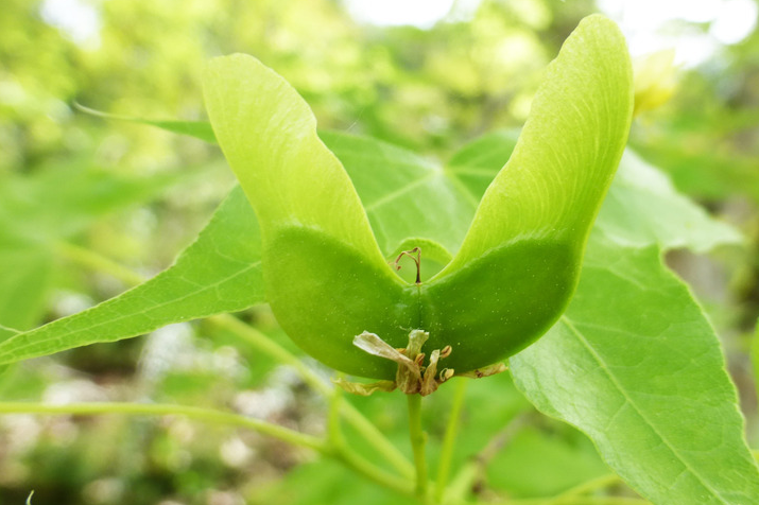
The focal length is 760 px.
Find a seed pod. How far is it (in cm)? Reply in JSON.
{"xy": [498, 236], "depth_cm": 4.6}
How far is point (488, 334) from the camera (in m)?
0.05
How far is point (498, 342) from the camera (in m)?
0.05
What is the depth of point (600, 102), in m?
0.04
